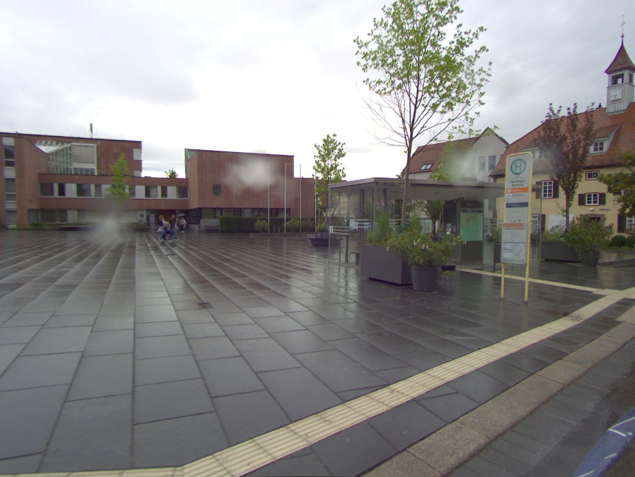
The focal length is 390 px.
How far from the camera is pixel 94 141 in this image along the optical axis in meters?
58.9

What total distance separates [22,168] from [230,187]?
22.0m

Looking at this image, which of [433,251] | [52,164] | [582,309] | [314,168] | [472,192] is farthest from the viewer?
[52,164]

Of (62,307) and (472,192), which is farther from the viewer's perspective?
(472,192)

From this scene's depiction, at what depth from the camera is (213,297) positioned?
7.32m

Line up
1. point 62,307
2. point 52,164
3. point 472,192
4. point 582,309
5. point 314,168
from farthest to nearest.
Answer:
point 52,164, point 314,168, point 472,192, point 582,309, point 62,307

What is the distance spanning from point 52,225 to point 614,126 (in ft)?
195

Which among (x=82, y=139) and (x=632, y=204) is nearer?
(x=632, y=204)

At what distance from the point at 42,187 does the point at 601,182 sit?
202 ft

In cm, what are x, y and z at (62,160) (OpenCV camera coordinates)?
(-3714, -1085, 5603)

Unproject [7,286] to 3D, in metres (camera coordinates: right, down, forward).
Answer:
(-6.08, 0.91, 7.55)

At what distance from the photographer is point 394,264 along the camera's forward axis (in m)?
9.72

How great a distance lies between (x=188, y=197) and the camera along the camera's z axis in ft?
179

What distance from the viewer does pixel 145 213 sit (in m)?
53.1

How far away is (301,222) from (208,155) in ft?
44.5

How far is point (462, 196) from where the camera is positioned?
14856 mm

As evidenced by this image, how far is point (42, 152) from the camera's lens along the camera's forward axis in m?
49.9

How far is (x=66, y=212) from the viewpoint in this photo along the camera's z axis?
4913cm

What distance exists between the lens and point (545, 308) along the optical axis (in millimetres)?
7548

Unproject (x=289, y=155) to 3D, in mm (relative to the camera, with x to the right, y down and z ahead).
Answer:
(-3715, -10377, 51158)

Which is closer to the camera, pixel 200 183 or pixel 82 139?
pixel 200 183

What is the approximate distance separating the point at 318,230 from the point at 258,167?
26.6 meters

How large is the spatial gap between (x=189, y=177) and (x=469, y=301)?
50741 mm
